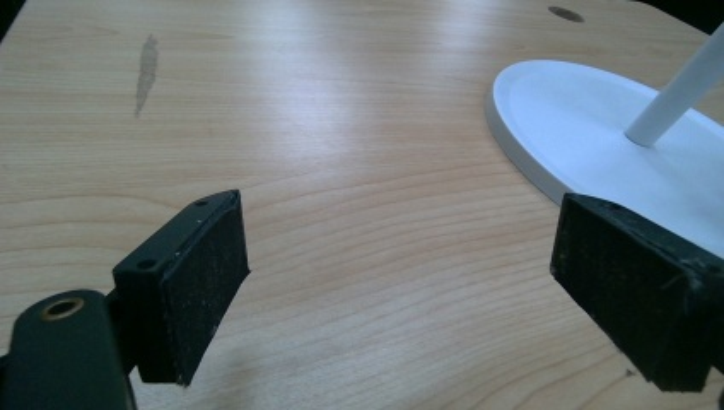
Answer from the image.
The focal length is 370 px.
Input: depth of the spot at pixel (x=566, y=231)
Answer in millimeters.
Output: ~83 millimeters
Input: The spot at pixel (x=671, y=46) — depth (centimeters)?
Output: ~45.9 centimeters
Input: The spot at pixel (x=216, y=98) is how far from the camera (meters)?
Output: ~0.210 meters
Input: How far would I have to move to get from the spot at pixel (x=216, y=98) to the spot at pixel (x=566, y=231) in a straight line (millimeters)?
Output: ~193 millimeters
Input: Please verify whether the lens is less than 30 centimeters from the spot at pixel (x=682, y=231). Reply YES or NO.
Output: YES
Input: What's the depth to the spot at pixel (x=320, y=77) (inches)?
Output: ~9.7 inches
